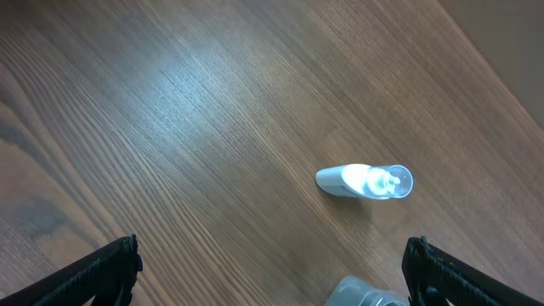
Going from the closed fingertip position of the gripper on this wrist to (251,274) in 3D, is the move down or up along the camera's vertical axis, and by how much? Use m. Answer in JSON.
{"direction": "down", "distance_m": 0.118}

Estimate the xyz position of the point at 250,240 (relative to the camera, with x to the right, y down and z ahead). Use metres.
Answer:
(-0.029, 0.110, 0.353)

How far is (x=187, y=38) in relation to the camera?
37.1cm

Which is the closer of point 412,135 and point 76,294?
point 76,294

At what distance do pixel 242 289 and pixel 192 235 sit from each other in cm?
9.3

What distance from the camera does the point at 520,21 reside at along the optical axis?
0.481 meters

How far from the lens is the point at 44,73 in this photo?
334 mm

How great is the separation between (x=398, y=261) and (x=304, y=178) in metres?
0.178

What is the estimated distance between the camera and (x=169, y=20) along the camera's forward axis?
370mm

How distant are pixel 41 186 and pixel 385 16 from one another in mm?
528

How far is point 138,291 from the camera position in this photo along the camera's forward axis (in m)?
0.323

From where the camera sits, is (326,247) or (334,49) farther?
(334,49)

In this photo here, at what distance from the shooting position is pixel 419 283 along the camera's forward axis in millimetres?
85

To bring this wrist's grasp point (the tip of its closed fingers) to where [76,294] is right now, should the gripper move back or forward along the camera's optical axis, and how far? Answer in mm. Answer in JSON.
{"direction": "back", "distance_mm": 28}

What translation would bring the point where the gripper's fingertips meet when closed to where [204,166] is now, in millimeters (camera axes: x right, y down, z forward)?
(-87, -18, 259)

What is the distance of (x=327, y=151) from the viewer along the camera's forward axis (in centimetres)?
38.6

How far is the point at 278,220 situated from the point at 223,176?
92 mm

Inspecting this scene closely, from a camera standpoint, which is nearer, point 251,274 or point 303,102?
point 251,274

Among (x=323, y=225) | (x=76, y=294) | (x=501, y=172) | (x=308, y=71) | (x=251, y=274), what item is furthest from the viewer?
(x=501, y=172)

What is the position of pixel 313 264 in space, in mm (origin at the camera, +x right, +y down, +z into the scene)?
(53, 146, 363)

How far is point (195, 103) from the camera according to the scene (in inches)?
14.25

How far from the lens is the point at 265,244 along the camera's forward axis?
0.355 metres

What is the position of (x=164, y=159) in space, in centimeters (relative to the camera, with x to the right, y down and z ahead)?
(-13.7, 0.7, 34.6)

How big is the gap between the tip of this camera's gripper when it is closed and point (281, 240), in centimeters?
27.6

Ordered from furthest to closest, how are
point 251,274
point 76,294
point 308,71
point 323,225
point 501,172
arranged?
point 501,172
point 308,71
point 323,225
point 251,274
point 76,294

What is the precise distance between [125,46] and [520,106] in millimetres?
618

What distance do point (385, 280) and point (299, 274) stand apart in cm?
12.3
